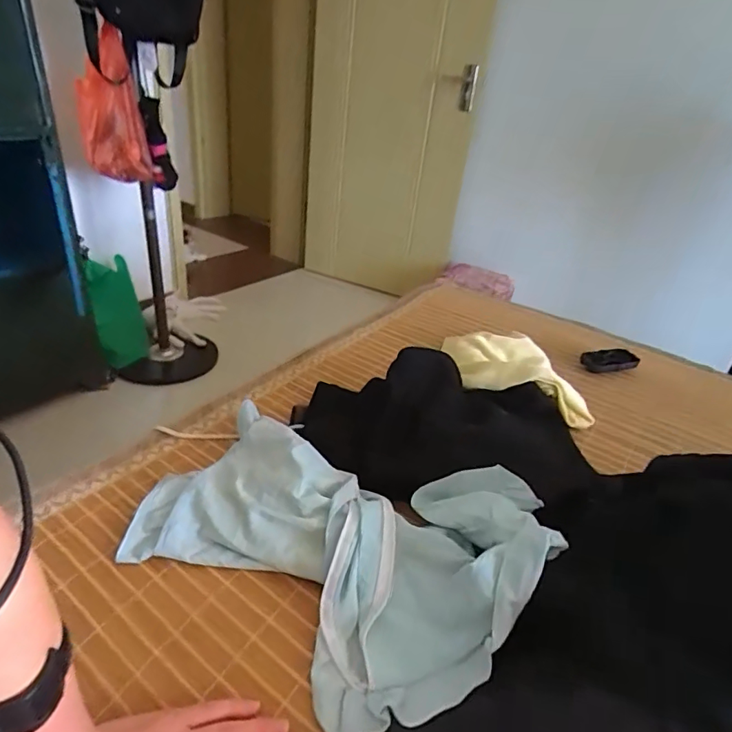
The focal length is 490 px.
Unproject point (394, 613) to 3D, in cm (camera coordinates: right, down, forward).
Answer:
(2.7, 23.9, 47.4)

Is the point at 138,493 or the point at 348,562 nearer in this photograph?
the point at 348,562

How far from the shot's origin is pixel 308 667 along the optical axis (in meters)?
0.445

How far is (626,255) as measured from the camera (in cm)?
168.8

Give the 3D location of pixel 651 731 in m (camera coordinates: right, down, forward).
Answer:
(0.189, 0.242, 0.329)

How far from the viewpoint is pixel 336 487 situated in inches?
22.09

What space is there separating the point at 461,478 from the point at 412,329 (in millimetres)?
496

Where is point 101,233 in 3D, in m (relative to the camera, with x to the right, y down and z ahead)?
(-0.879, -0.439, 1.618)

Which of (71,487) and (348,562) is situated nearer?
(348,562)

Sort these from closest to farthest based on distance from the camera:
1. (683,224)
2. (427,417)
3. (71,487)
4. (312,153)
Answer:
1. (71,487)
2. (427,417)
3. (683,224)
4. (312,153)

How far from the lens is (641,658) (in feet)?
1.194

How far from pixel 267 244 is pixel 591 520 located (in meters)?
2.565

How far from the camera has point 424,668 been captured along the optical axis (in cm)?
43.7

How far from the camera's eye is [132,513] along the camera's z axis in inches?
21.88

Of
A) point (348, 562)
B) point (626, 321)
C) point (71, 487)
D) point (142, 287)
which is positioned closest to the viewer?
point (348, 562)

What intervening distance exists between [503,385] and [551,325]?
396mm

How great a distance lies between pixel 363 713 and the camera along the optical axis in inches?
15.88

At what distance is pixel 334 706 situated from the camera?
0.411 meters

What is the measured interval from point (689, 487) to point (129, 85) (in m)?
1.460

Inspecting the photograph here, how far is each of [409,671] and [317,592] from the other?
115 mm

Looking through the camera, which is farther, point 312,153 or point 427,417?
point 312,153

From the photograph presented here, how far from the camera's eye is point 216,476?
571 mm

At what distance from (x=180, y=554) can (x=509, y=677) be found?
1.089 ft
